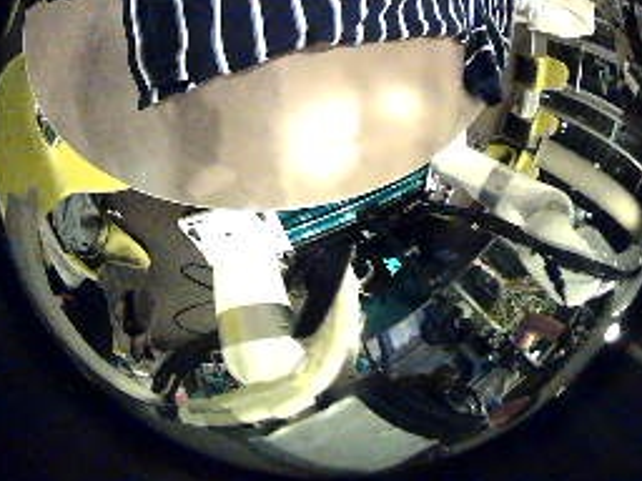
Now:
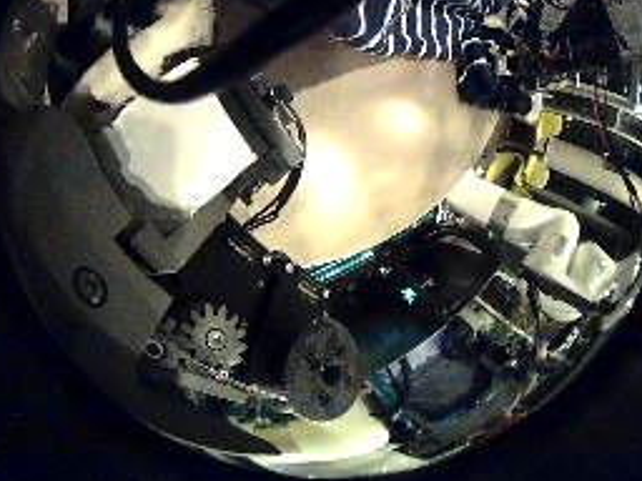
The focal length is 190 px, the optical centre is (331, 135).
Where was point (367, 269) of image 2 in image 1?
[348, 233]
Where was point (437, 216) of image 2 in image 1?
[426, 185]
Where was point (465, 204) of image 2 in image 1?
[455, 173]
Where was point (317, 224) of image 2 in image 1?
[293, 151]
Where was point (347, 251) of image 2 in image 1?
[326, 196]
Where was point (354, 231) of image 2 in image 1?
[335, 171]
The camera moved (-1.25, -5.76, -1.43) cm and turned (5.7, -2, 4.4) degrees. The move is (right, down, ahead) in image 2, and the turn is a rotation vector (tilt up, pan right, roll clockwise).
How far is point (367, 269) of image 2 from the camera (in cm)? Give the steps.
In image 1: (348, 233)
Lens distortion: too large to triangulate
Depth by eye ≈ 34.4 cm
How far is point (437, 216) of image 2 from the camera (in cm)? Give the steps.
In image 1: (426, 185)
Lens distortion: too large to triangulate
Depth by eye ≈ 39.8 cm
